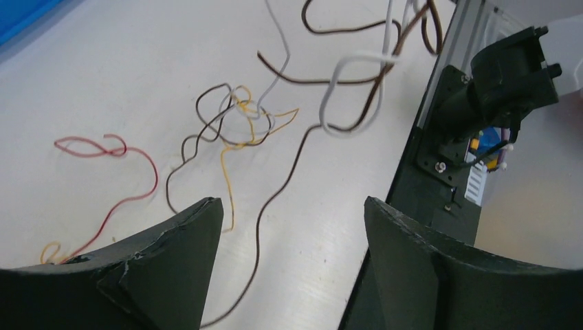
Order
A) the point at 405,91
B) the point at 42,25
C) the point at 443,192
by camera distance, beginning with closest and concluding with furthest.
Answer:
the point at 42,25
the point at 443,192
the point at 405,91

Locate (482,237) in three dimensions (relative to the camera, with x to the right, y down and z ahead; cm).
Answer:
(24.9, 9.1, 39.4)

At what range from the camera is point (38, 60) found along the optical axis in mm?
308

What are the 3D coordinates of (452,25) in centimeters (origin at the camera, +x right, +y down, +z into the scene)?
(27.0, -24.7, 50.7)

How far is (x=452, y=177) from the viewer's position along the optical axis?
15.85 inches

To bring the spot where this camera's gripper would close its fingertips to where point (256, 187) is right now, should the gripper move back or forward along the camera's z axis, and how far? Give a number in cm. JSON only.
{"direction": "forward", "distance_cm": 18.3}

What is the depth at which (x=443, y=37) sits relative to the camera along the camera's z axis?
49.0 cm

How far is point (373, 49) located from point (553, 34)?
0.209m

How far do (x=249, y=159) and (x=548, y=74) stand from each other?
311 millimetres

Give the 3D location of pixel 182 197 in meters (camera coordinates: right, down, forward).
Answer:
(-0.118, 0.030, 0.308)

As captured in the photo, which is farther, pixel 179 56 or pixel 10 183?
pixel 179 56

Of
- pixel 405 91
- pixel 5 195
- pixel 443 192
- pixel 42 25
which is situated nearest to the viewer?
pixel 5 195

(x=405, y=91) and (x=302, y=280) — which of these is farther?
(x=405, y=91)

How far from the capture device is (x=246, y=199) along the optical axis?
326mm

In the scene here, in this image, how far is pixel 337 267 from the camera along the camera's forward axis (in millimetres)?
331

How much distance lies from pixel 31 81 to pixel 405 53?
472mm

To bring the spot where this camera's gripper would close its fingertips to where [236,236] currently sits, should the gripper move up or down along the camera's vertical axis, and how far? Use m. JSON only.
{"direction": "down", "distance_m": 0.052}

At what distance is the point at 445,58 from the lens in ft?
1.565

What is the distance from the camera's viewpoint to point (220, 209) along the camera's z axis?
0.488 ft

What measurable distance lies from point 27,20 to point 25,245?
21.9 cm

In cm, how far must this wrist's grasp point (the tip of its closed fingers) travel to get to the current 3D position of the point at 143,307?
8.6

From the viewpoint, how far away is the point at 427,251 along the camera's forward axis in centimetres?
8.1

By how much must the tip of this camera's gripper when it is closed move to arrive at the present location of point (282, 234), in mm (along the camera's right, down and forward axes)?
(-13, 53, 176)

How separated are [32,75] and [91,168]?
117 mm

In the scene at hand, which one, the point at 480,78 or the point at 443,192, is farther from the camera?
the point at 443,192

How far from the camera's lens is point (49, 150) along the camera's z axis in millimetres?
287

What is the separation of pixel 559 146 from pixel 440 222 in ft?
0.972
